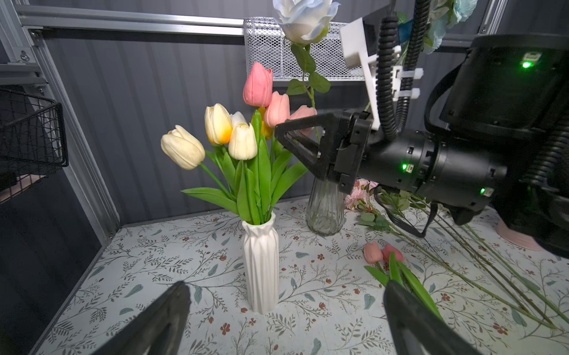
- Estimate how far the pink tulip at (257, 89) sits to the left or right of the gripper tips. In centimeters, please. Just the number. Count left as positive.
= 3.1
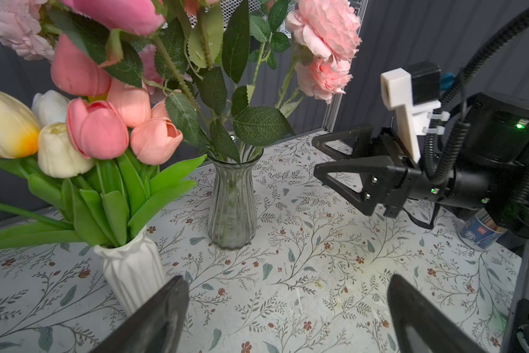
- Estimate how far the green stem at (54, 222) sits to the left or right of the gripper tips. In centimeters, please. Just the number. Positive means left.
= 20.9
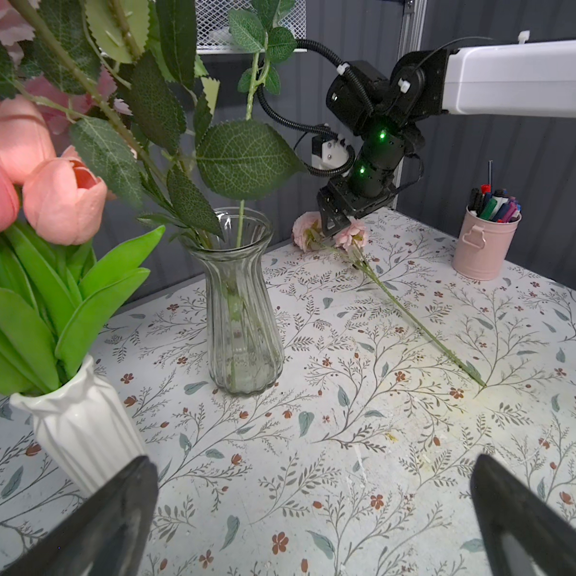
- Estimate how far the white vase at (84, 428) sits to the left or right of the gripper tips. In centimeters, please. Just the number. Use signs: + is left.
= 17.0
